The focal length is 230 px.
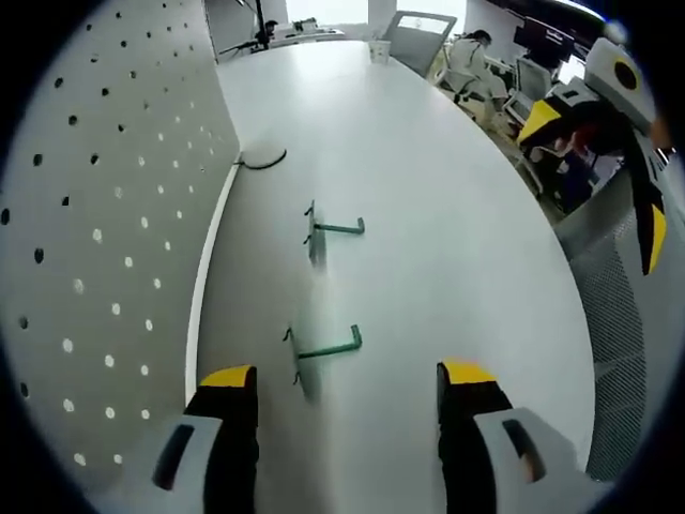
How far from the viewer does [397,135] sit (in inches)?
9.66

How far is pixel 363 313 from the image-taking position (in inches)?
5.63

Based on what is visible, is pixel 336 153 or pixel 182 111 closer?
pixel 182 111

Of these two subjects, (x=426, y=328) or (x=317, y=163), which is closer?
(x=426, y=328)

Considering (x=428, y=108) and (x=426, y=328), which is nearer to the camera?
(x=426, y=328)

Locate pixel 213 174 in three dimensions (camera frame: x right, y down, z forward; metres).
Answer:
(-0.121, -0.080, 0.170)

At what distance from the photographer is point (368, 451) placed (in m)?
0.099

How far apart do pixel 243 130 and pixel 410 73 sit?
47.9cm

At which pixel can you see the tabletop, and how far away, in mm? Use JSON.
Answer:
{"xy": [450, 236], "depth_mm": 171}

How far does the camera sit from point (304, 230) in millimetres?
175

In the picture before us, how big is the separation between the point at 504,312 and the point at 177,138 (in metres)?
0.272

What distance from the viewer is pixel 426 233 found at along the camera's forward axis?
0.172 metres

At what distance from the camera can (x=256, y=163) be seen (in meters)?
0.220

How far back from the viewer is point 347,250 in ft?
0.545

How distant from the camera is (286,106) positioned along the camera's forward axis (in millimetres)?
302

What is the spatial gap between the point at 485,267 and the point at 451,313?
5.3cm

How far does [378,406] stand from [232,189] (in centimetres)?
22.9

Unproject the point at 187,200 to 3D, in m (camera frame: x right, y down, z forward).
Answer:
(-0.117, -0.045, 0.134)
